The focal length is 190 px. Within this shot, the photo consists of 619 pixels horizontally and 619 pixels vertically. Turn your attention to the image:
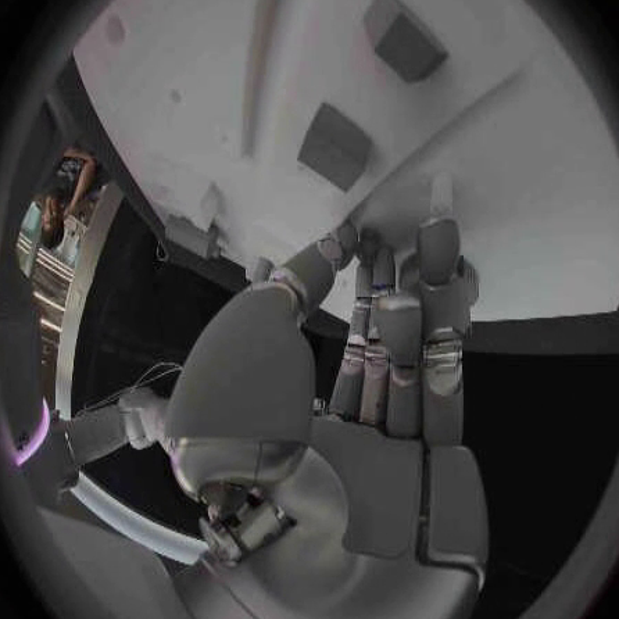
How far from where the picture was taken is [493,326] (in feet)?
0.437

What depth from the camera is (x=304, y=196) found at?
0.102m

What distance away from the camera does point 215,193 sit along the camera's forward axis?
0.441 ft

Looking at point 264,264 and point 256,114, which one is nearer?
point 256,114

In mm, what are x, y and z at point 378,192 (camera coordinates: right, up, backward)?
(32, 45, -81)

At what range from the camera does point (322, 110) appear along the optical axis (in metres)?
0.048

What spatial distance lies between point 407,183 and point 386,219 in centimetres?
2.6

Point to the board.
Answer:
(541, 186)

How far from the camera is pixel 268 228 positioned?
15.6cm

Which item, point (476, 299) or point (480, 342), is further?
point (480, 342)

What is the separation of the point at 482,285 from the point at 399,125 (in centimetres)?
10.8

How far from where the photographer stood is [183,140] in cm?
8.4

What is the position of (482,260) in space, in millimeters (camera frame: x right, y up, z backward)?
(98, 23, -79)

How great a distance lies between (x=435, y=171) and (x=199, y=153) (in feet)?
0.423

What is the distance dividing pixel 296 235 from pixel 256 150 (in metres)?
0.065

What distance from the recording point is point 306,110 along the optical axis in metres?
0.055

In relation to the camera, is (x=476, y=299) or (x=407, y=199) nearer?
(x=407, y=199)

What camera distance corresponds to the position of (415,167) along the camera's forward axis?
6.0cm
